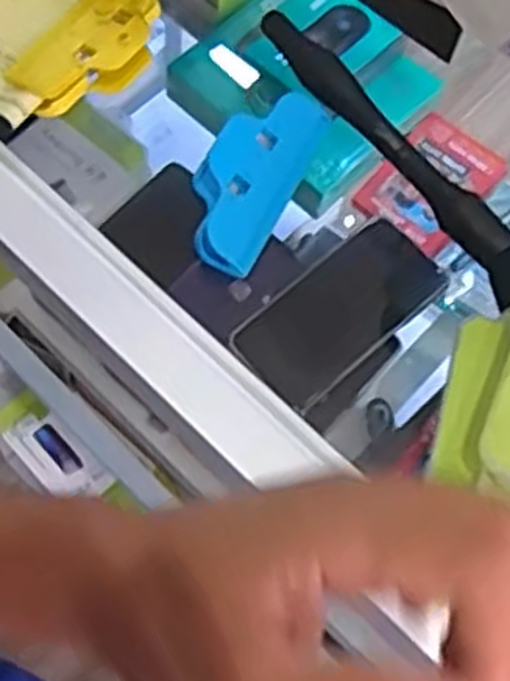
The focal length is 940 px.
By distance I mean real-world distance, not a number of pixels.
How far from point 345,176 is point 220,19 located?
0.181 m

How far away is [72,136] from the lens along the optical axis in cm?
69.8

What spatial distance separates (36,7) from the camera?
1.547ft

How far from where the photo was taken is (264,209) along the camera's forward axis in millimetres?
444

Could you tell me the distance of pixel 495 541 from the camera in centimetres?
25.7

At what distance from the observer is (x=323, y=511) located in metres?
0.275

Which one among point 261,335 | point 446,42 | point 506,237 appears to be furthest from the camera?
point 261,335

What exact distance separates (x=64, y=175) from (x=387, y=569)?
50.8 cm

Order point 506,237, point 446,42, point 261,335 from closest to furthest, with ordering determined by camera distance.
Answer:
point 506,237, point 446,42, point 261,335

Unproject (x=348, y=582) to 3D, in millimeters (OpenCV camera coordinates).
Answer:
(24, 63, 260)

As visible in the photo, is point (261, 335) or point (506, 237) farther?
point (261, 335)

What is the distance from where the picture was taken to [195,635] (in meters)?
0.267

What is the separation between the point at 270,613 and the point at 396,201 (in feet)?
1.753

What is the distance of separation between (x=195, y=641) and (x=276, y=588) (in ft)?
0.088

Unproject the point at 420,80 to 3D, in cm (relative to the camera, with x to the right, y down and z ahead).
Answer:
(13.3, -21.0, 74.5)

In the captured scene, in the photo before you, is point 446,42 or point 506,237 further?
point 446,42

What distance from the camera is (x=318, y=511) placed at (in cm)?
27.6

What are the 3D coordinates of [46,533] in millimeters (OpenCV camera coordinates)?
(-67, 61, 306)

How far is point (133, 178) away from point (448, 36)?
308 mm

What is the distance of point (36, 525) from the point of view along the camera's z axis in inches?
12.24

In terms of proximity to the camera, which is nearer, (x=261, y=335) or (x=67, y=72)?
(x=67, y=72)

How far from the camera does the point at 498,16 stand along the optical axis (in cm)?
43.3

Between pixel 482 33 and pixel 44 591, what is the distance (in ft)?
1.062
